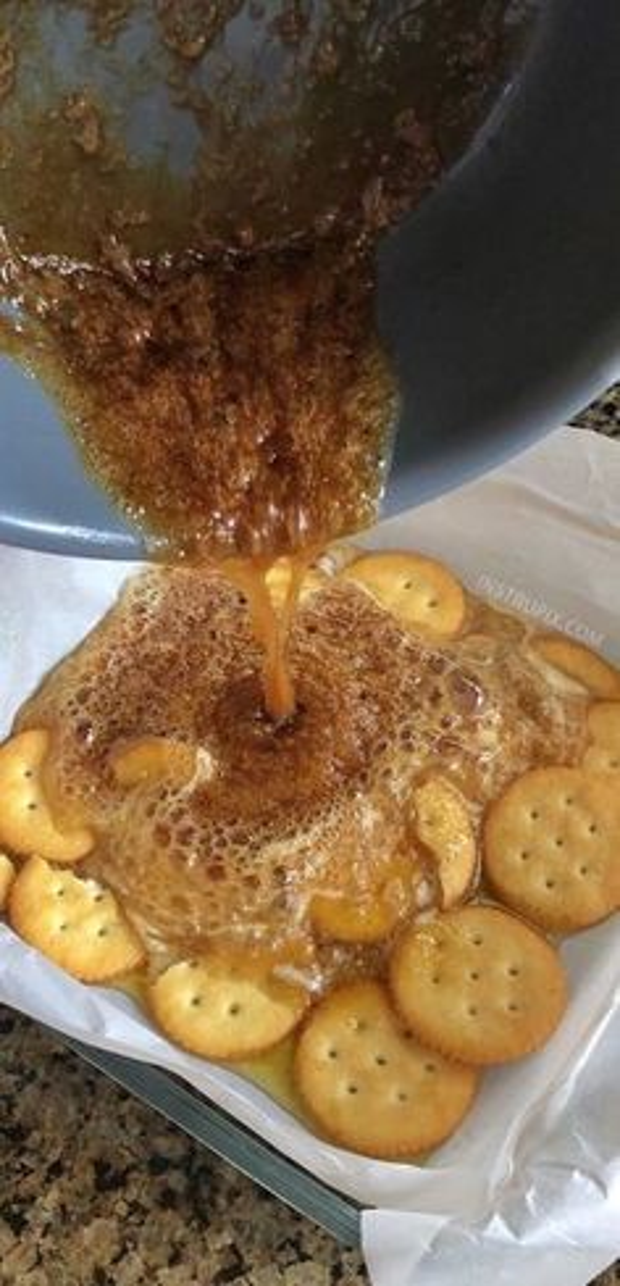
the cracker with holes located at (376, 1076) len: 5 cm
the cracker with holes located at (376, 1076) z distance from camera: 66 cm
